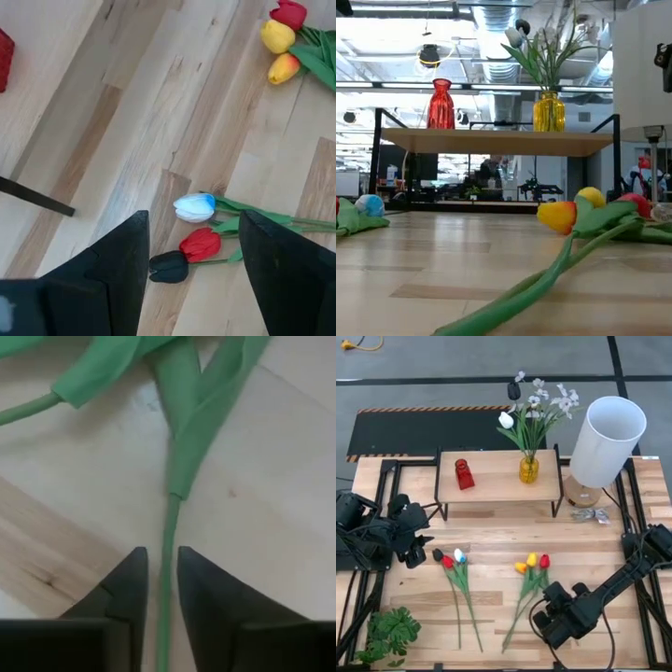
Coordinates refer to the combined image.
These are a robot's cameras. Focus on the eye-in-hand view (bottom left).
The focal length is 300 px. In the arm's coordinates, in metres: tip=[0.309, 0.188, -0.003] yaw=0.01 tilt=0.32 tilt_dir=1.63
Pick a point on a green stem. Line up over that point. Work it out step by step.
Green stem: pixel (167, 546)
Going straight down, the gripper lands at: (160, 551)
Error right in the picture ≈ 0.002 m
Error up in the picture ≈ 0.002 m
Picture right, in the arm's axes = (cos(yaw), sin(yaw)) = (cos(0.01), sin(0.01)) = (1.000, 0.010)
Picture up, in the arm's axes = (-sin(yaw), cos(yaw)) = (-0.010, 1.000)
Move = error right × picture right + error up × picture up = 0.002 × (1.000, 0.010) + 0.002 × (-0.010, 1.000) = (0.002, 0.002) m
New position = tip + move = (0.309, 0.188) + (0.002, 0.002) = (0.311, 0.190) m
Distance to move = √(0.002² + 0.002²) = 0.003 m
Already lined up (within 0.02 m)? 0.003 < 0.02, so yes
